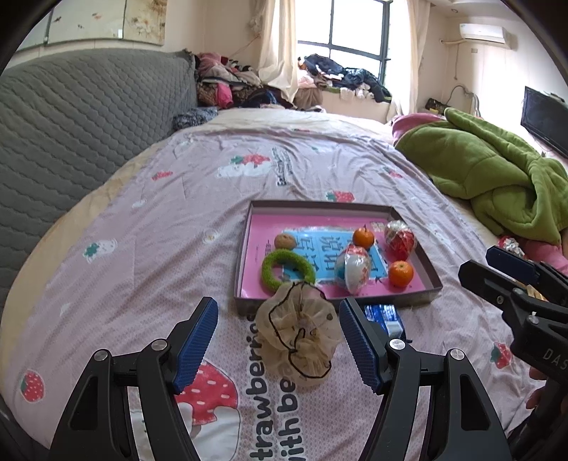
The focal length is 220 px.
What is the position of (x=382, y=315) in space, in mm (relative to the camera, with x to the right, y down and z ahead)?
(125, 89, 238)

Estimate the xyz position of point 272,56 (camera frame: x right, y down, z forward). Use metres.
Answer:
(-0.093, -2.032, 1.744)

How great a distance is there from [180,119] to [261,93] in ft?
2.992

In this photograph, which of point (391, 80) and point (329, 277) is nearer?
point (329, 277)

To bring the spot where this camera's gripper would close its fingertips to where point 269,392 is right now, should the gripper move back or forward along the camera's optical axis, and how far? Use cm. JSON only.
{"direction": "forward", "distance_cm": 5.6}

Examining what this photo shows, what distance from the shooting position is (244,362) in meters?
0.214

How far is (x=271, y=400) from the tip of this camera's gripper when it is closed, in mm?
134

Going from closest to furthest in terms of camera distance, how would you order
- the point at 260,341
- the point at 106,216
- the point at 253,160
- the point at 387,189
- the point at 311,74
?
the point at 260,341 → the point at 106,216 → the point at 387,189 → the point at 253,160 → the point at 311,74

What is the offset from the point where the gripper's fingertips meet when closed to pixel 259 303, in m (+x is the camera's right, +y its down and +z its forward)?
(-0.025, 0.037, 0.121)

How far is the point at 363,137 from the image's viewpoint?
35.65 inches

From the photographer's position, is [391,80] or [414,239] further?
[391,80]

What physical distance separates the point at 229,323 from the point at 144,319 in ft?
0.388

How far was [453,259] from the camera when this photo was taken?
0.335 metres

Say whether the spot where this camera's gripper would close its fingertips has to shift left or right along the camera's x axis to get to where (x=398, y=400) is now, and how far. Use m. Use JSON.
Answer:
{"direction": "right", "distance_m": 0.036}

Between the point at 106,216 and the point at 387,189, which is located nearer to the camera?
the point at 106,216

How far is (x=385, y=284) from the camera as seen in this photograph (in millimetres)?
302

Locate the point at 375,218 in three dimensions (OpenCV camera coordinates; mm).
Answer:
(199, -53, 430)

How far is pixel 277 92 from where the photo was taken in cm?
187.8

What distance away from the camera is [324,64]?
2.213 meters

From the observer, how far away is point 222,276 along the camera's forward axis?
30.8 cm

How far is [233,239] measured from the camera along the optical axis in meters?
0.365

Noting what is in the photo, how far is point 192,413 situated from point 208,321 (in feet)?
0.510

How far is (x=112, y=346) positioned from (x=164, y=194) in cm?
37.3

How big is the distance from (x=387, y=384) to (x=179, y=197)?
507 mm

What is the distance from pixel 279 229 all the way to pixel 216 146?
1.626 ft

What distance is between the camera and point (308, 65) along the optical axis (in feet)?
6.890

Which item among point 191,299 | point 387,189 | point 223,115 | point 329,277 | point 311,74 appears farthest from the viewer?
point 311,74
